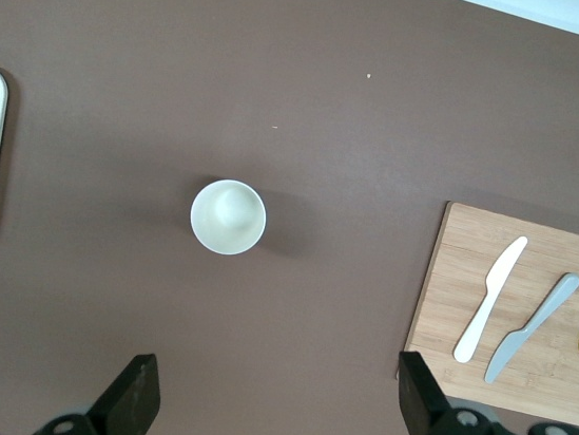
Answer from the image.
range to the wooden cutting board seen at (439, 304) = 0.497m
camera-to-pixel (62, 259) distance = 0.506m
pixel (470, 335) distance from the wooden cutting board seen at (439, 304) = 0.056m
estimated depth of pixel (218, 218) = 0.486m
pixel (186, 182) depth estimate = 0.494m
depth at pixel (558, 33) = 0.469m
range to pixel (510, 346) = 0.499m
